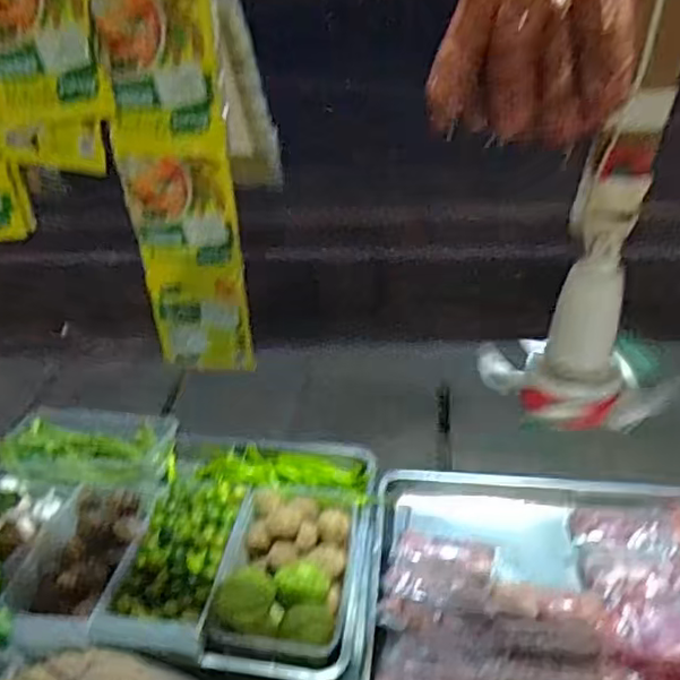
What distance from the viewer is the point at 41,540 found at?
874 mm

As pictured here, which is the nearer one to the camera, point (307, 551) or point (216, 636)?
point (216, 636)

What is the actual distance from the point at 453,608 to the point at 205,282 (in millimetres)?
497

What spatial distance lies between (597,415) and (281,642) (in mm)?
437

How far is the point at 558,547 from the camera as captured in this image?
948 millimetres

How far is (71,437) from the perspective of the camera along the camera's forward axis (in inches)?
41.28

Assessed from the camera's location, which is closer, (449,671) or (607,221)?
(607,221)

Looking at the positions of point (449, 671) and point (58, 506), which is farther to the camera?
point (58, 506)

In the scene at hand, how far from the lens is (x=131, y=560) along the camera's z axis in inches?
32.71

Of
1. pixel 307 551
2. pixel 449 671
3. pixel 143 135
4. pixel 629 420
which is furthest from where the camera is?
pixel 307 551

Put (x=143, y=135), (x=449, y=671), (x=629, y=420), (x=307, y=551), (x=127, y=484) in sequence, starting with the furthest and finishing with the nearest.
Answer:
1. (x=127, y=484)
2. (x=307, y=551)
3. (x=449, y=671)
4. (x=629, y=420)
5. (x=143, y=135)

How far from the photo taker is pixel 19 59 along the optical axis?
50.0 cm

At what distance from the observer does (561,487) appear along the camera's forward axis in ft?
3.326

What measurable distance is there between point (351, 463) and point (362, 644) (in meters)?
0.287

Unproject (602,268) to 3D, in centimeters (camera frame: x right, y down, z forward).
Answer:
(20.4, -5.4, 56.1)

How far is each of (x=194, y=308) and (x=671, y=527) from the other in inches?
27.94

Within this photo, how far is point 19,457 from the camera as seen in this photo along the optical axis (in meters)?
1.006

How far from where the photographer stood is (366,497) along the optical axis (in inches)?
37.80

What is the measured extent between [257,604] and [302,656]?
79 millimetres

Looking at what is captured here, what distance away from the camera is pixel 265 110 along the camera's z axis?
58.3 centimetres

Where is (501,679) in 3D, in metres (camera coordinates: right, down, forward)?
(0.176, 0.369, 0.728)

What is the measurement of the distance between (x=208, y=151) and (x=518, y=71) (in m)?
0.228

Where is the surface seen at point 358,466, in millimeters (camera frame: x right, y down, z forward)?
(27, 192, 1028)
